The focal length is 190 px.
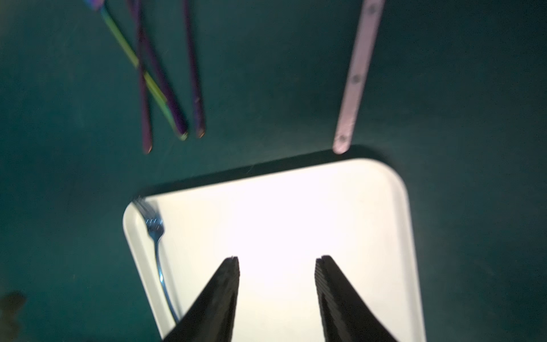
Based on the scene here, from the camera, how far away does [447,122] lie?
15.5 centimetres

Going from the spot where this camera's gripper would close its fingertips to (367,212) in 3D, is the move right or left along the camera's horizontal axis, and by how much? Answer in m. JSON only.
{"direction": "right", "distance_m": 0.084}

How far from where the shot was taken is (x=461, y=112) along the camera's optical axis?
0.497 feet

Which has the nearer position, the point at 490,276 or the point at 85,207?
the point at 490,276

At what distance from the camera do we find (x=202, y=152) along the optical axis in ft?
0.678

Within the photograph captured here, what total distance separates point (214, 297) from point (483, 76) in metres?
0.224

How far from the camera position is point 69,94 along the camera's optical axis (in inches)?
9.10

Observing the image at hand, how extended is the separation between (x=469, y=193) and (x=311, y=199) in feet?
0.426

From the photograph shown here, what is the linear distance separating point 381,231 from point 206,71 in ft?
0.723

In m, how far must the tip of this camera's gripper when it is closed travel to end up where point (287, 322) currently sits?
0.171

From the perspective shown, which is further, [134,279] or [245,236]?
[134,279]

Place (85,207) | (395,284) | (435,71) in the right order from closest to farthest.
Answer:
(435,71) < (395,284) < (85,207)

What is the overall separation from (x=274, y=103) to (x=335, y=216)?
11.7 cm

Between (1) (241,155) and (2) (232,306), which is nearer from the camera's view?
(2) (232,306)

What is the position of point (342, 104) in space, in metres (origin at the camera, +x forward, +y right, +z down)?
(0.169, 0.062, -0.051)

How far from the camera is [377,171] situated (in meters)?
0.166

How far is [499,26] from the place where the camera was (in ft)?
0.452

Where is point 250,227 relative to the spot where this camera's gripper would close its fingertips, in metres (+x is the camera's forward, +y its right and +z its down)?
(0.114, -0.028, 0.010)

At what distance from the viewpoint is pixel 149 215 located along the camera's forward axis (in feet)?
0.756

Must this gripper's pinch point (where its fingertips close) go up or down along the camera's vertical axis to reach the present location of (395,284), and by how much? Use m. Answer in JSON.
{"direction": "down", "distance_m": 0.053}

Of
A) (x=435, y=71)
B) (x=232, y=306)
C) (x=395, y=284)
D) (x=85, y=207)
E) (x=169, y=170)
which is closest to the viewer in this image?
(x=232, y=306)

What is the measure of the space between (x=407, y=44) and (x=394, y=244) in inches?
6.27

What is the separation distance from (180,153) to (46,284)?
337 mm

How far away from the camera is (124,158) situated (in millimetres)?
230

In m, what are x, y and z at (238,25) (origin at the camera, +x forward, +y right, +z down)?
(0.176, -0.031, -0.121)

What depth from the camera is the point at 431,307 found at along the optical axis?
0.183 meters

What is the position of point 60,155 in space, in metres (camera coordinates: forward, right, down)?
(0.252, -0.278, -0.014)
